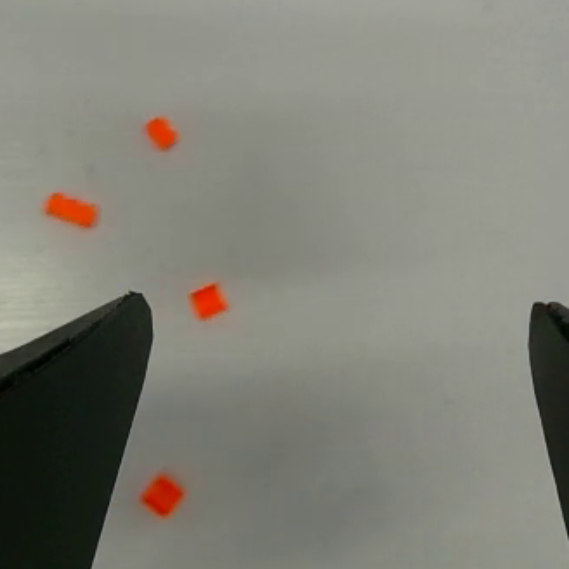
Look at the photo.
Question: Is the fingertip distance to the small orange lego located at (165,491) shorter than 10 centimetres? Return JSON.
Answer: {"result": false}

